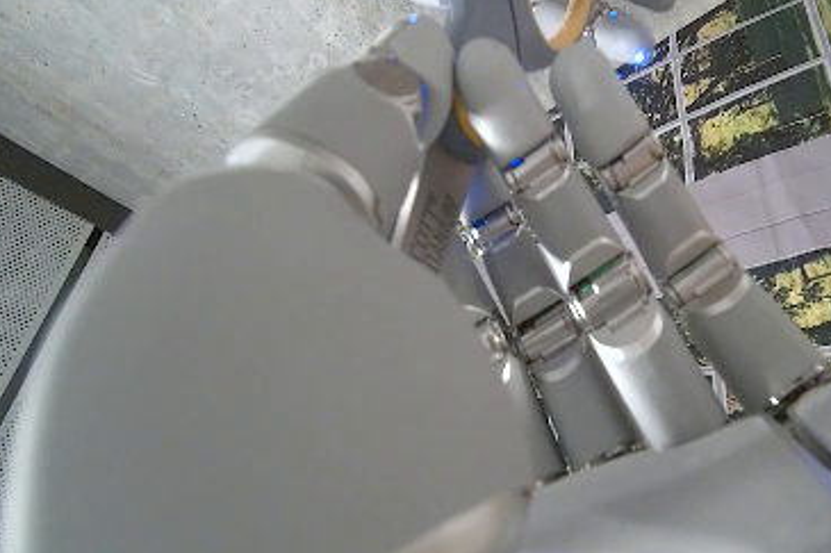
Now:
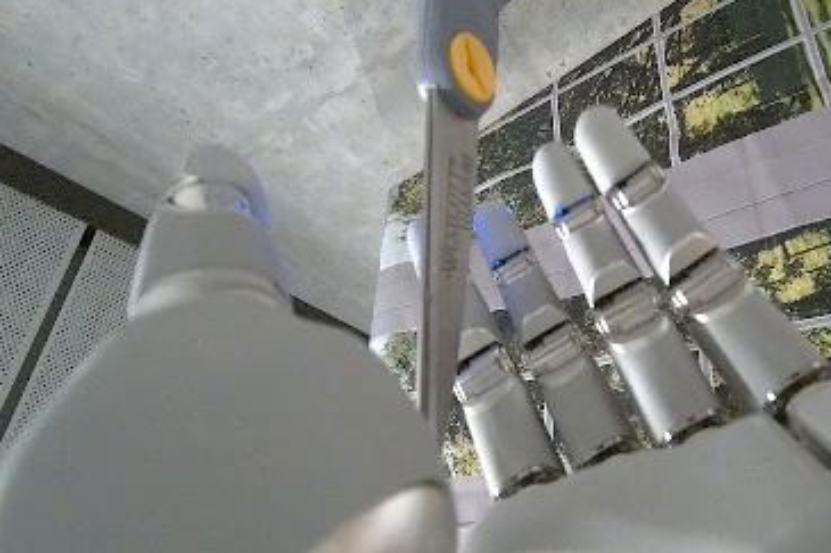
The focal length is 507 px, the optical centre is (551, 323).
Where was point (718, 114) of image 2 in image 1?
[734, 135]
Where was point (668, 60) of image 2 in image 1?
[684, 79]
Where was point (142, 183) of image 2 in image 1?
[151, 185]
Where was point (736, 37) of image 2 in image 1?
[754, 58]
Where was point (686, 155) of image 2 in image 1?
[701, 174]
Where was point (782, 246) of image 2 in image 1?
[800, 270]
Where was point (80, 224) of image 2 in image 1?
[87, 225]
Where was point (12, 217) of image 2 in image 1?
[20, 215]
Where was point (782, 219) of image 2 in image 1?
[801, 241]
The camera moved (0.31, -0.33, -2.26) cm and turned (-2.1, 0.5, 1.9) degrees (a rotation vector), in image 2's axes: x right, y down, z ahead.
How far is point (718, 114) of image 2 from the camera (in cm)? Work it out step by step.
Match in image 1: (734, 135)
Lens distortion: small, but non-square pixels can throw off triangulation
Estimated depth ≈ 72.7 cm
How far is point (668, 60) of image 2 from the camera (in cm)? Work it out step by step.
Match in image 1: (684, 79)
Lens distortion: small, but non-square pixels can throw off triangulation
Estimated depth ≈ 82.5 cm
